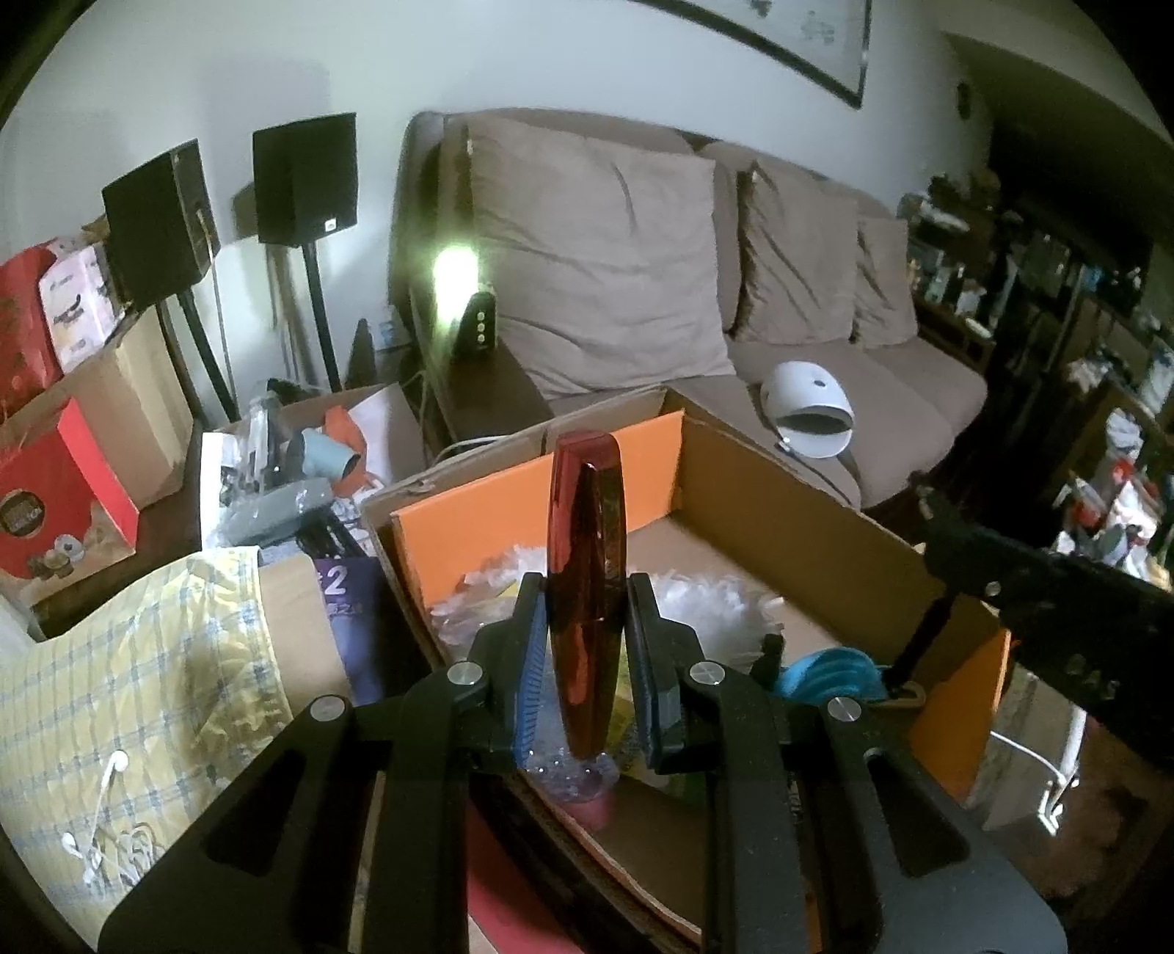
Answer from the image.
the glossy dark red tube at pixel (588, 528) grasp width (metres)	0.019
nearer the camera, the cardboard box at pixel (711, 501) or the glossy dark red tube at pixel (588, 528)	glossy dark red tube
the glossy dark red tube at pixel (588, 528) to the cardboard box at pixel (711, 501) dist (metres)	0.278
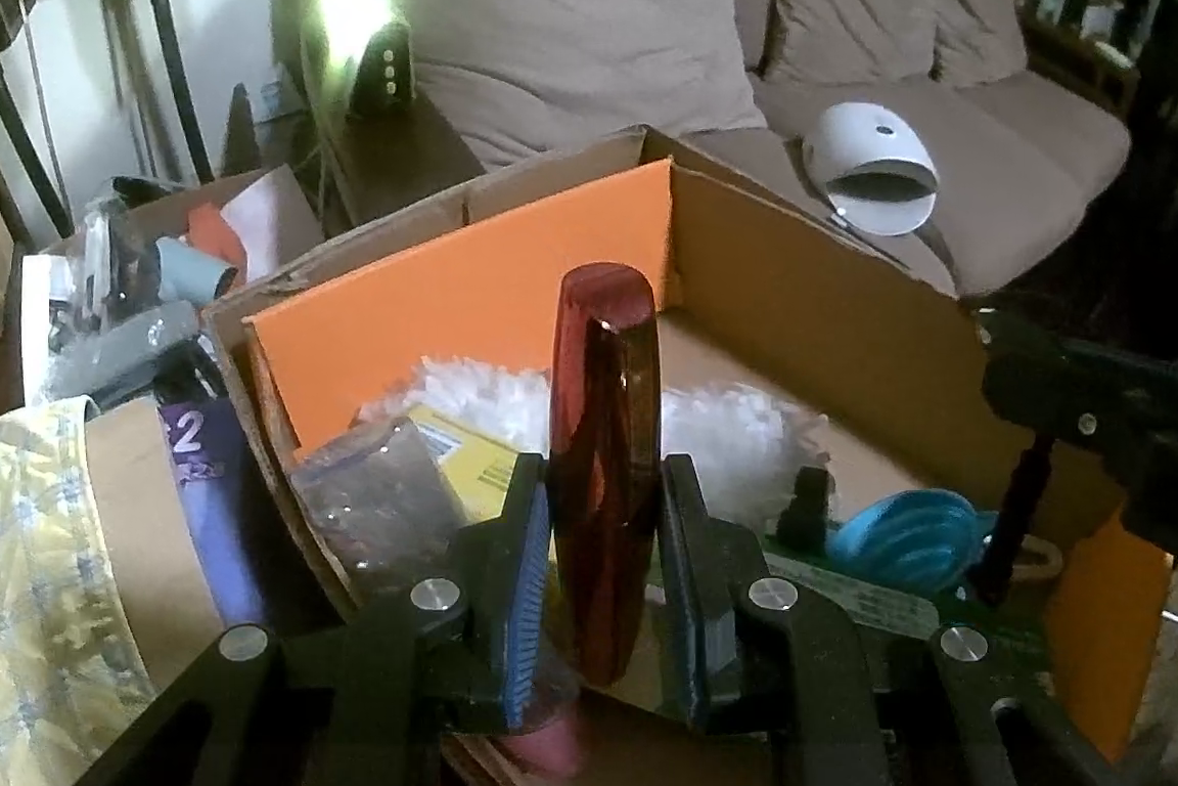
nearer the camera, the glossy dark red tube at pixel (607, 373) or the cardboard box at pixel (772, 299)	glossy dark red tube
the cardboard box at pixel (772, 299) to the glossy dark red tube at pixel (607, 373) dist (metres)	0.245
